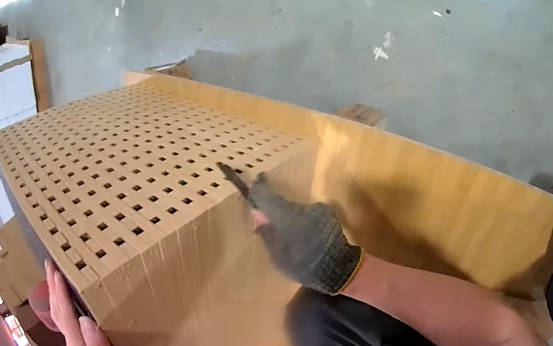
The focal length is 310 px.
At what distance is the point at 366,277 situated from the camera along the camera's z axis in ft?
0.966

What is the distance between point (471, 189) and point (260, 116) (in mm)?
378

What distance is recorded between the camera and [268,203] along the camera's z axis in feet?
1.024

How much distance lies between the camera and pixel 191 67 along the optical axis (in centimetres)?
77.5

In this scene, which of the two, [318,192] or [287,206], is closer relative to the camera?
[287,206]

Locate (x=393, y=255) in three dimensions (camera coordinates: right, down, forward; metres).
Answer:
(0.210, 0.148, 0.508)

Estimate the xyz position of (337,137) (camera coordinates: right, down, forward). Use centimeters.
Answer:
(9.7, -5.7, 48.1)

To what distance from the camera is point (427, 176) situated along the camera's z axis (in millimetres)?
419

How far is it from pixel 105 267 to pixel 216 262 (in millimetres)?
157

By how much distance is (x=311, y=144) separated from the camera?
49.0 cm

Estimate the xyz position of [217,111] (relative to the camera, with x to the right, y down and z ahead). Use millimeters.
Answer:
(-112, -115, 562)

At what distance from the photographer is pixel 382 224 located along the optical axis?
49.9 centimetres

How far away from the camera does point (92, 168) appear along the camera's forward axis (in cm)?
34.3

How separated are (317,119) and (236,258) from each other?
0.248m

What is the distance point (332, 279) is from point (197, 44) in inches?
27.17

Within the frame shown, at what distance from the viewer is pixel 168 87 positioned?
0.655m

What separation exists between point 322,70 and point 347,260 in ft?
1.347

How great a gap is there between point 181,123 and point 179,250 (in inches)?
10.72

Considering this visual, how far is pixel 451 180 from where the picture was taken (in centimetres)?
40.0
